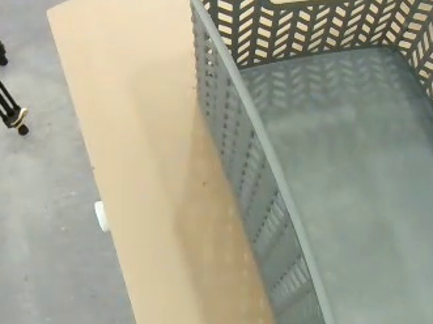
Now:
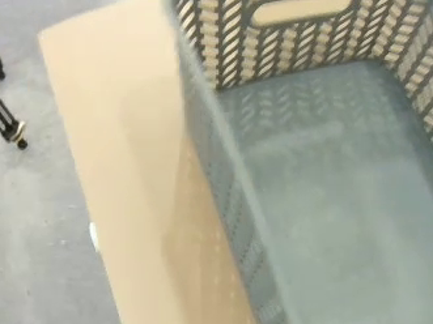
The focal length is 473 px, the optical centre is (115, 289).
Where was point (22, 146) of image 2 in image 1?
[23, 132]
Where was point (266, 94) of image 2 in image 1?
[279, 75]
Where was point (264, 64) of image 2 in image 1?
[278, 45]
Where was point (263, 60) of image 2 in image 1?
[277, 41]
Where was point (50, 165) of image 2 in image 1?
[51, 151]
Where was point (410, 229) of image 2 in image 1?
[422, 214]
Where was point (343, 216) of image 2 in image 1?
[356, 198]
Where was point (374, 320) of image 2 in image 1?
[387, 305]
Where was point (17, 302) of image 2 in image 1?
[15, 288]
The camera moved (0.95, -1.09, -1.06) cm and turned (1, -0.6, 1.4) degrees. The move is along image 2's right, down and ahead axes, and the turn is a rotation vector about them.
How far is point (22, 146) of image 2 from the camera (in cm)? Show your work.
In image 1: (23, 132)
Lens distortion: too large to triangulate
Depth by eye ≈ 138.4 cm
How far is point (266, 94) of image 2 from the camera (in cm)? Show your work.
In image 1: (279, 75)
Lens distortion: too large to triangulate
Depth by eye ≈ 35.3 cm
